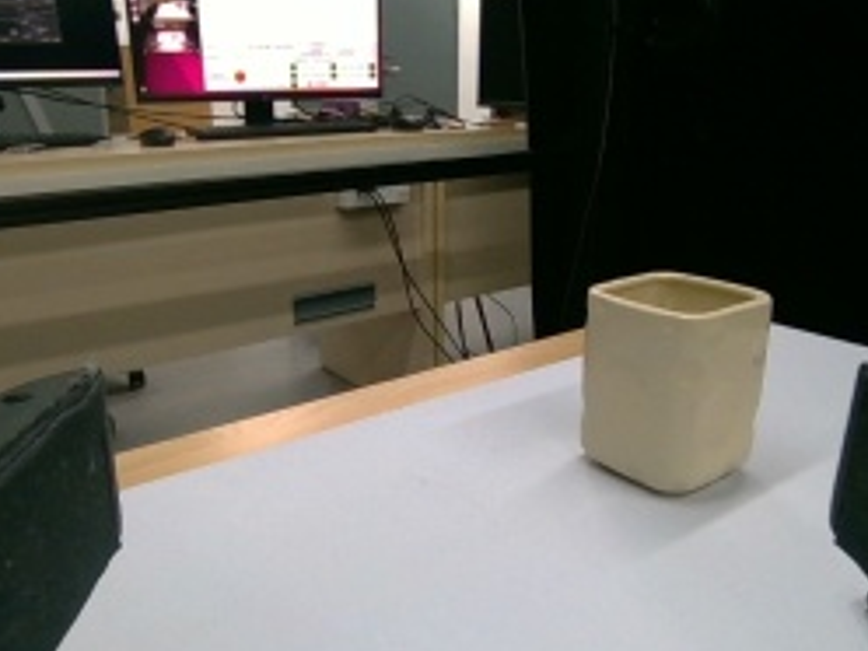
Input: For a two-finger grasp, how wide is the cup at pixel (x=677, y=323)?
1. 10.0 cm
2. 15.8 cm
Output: 1. 10.0 cm
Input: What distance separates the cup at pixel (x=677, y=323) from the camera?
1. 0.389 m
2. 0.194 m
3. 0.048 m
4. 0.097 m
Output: 1. 0.389 m
